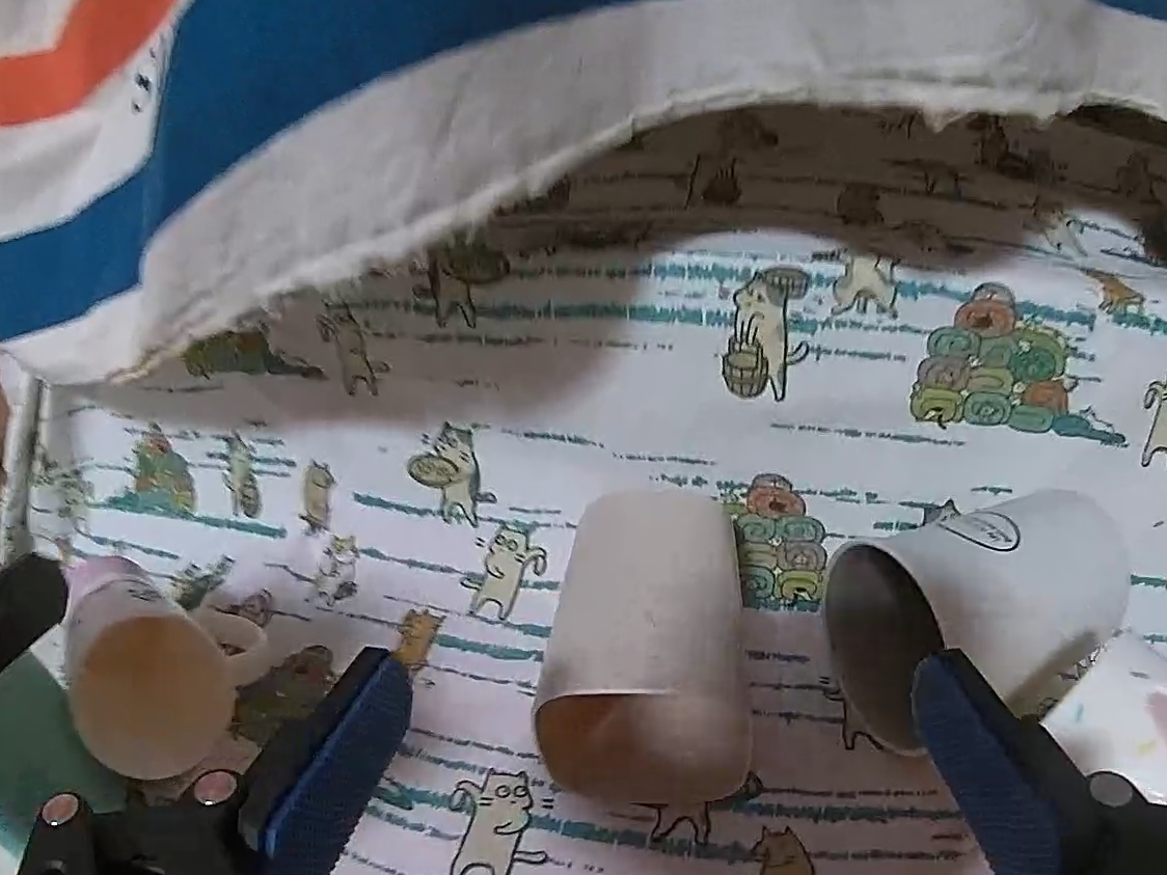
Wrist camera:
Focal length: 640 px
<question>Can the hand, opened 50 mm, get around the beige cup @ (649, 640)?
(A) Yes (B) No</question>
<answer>B</answer>
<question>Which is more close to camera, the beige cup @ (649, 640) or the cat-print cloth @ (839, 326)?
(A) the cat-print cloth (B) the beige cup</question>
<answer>B</answer>
